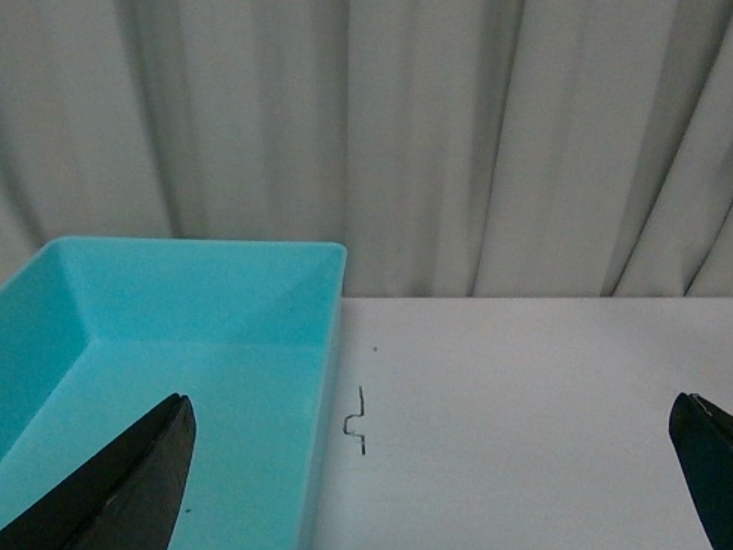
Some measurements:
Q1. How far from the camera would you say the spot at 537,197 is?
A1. around 52.2 centimeters

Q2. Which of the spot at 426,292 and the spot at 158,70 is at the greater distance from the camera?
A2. the spot at 426,292

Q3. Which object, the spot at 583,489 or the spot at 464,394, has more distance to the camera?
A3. the spot at 464,394

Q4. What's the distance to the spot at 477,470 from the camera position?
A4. around 41.3 centimeters

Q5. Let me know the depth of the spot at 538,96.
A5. around 46.7 centimeters

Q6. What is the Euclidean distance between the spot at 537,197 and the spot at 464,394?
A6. around 18.4 centimeters

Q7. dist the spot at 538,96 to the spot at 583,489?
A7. around 29.4 centimeters

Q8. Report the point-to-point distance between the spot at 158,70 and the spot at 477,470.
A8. around 38.6 centimeters

